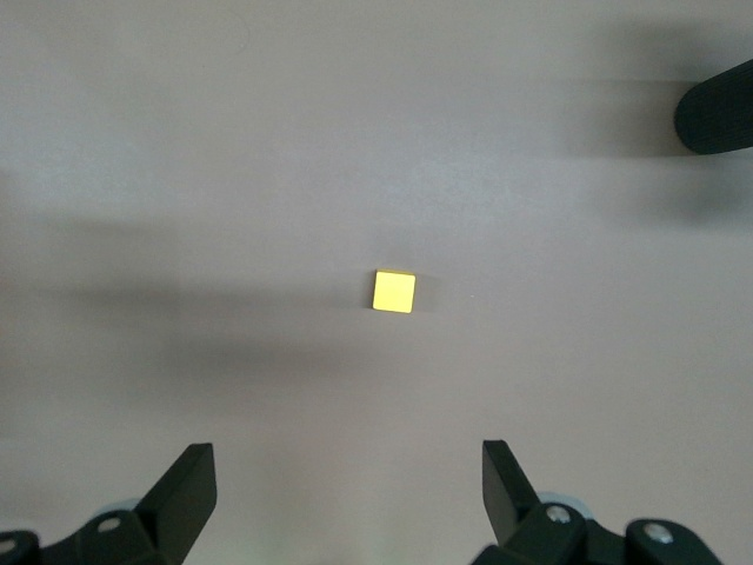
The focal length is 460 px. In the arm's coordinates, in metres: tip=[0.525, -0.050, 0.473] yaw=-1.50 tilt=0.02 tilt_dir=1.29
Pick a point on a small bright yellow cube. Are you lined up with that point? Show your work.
Small bright yellow cube: at (395, 285)
Where the gripper would land: (376, 293)
Offset right in the picture ~ 0.026 m
Offset up in the picture ~ 0.011 m
Picture right, in the arm's axes = (cos(yaw), sin(yaw)) = (cos(-1.50), sin(-1.50)) = (0.071, -0.997)
Picture up, in the arm's axes = (-sin(yaw), cos(yaw)) = (0.997, 0.071)
Move = offset right * picture right + offset up * picture up = 0.026 * (0.071, -0.997) + 0.011 * (0.997, 0.071) = (0.013, -0.025) m
Goal = tip + move = (0.525, -0.050) + (0.013, -0.025) = (0.538, -0.075) m
Length of the move = sqrt(0.013**2 + (-0.025)**2) = 0.028 m
Lined up (within 0.02 m)? 0.028 >= 0.02, so no
